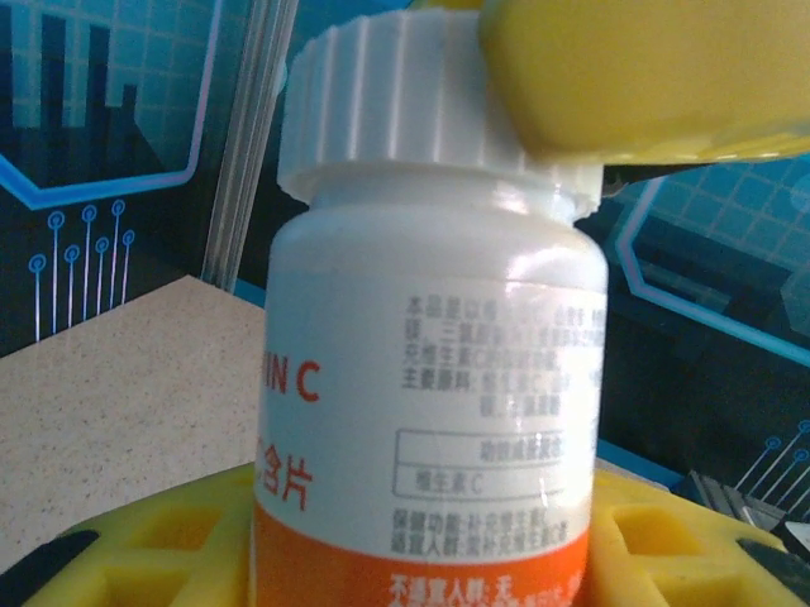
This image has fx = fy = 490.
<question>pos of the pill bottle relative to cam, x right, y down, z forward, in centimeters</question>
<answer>(0.3, 0.7, 5.1)</answer>
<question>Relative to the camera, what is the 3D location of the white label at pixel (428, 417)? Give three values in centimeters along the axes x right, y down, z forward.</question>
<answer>(0.2, 1.2, 5.1)</answer>
